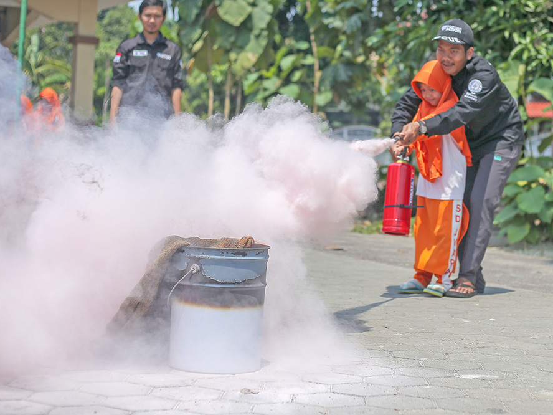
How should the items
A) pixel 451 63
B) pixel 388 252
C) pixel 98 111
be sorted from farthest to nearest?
pixel 98 111 → pixel 388 252 → pixel 451 63

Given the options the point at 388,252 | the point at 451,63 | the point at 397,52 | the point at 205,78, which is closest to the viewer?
the point at 451,63

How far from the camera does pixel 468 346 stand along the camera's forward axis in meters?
3.91

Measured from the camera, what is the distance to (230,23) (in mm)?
15689

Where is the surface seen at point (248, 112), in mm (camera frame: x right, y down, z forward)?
(-160, -548, 3811)

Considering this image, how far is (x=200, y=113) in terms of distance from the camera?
115 ft

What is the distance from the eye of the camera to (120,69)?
19.9ft

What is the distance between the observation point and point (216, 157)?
3835 mm

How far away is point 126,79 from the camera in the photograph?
19.9 ft

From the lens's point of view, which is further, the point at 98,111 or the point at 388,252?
the point at 98,111

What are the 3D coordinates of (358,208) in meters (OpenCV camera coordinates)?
(0.50, 0.01, 4.08)

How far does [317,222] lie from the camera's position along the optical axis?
12.8ft

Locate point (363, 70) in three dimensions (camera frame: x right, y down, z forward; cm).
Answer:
(228, -360, 1736)

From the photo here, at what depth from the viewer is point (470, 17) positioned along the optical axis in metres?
9.89

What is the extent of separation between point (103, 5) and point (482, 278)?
7691 mm

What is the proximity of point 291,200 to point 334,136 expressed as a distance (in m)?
0.65

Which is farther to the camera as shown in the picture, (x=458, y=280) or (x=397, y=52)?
(x=397, y=52)

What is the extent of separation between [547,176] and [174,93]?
556 cm

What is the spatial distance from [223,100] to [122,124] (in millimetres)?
27424

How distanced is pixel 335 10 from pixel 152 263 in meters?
11.9

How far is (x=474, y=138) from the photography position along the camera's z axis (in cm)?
563

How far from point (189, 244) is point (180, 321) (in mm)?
382

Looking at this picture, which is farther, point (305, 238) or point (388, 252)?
point (388, 252)
